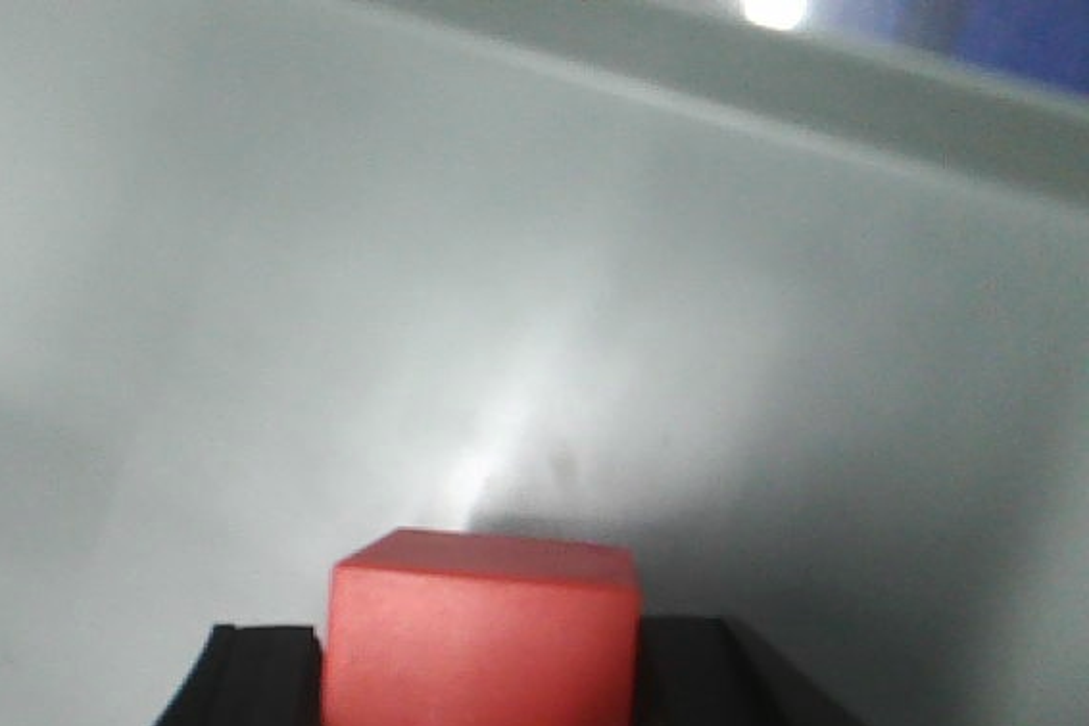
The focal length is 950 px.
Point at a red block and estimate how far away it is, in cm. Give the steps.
Location: (481, 653)
Endpoints: (320, 699), (629, 723)
Apparent span = √((629 − 320)² + (723 − 699)²) = 310 px
True span ≈ 3.3 cm
Distance from the camera = focal length × true span / apparent span = 950 × 3.3 / 310 = 10.1 cm
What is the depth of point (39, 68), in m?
0.218
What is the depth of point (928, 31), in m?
0.182
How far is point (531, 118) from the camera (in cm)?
18.4
